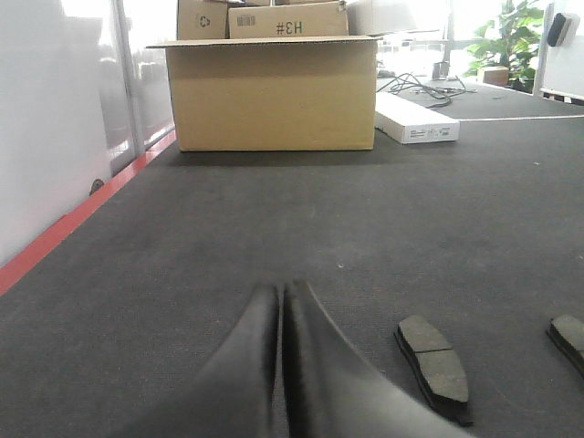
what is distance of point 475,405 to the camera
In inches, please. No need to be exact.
13in
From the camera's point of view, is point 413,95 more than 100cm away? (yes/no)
Yes
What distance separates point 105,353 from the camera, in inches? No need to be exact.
15in
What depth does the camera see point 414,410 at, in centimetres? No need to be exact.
7cm
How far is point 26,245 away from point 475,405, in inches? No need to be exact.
24in
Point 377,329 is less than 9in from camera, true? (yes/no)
No
